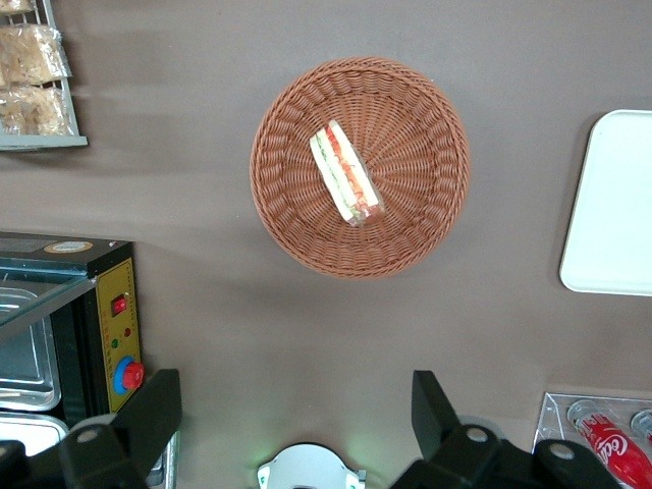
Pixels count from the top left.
Please identify which of point x=577, y=371 and the basket at x=429, y=220 is nearest the camera.
a: the basket at x=429, y=220
b: point x=577, y=371
Answer:
a
How far is the basket at x=429, y=220 located from point x=309, y=123?
a: 14.4 in
b: 8.6 in
Answer:
b
What's the z-distance of point x=309, y=123 from the camera?
a: 11.4 in
b: 21.8 in
Answer:
b
